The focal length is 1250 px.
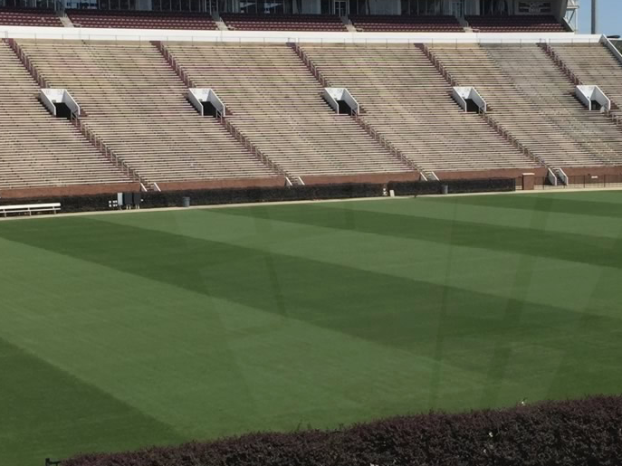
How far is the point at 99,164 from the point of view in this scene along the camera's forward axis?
6013cm

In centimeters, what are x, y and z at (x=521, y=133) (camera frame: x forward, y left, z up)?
(7096, -1201, 570)

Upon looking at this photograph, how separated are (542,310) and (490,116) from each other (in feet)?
150

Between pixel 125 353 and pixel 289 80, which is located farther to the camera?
pixel 289 80

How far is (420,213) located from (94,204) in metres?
14.7

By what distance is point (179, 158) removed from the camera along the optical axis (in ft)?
203

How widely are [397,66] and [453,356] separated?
54.9 m

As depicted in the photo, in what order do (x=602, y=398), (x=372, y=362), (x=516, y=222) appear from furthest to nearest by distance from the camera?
(x=516, y=222) > (x=372, y=362) > (x=602, y=398)

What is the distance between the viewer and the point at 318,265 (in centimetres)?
3610

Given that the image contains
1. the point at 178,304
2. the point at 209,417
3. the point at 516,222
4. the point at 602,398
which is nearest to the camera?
the point at 602,398

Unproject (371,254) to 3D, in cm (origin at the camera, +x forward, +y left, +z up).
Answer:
(3824, -187, -67)

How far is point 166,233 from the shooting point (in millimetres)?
45497

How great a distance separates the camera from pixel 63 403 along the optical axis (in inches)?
817

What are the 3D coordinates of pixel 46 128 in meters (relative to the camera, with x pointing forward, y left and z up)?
(62.58, 12.92, 5.14)

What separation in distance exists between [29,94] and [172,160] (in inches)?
358

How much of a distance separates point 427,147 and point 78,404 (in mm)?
48899

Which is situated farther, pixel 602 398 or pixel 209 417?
pixel 209 417

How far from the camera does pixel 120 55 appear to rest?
234 ft

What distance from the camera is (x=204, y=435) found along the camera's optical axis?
18.4 metres

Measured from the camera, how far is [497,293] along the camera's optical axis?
3038cm

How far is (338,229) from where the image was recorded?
4565 centimetres

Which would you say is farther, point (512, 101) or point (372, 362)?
point (512, 101)

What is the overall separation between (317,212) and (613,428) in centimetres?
3733
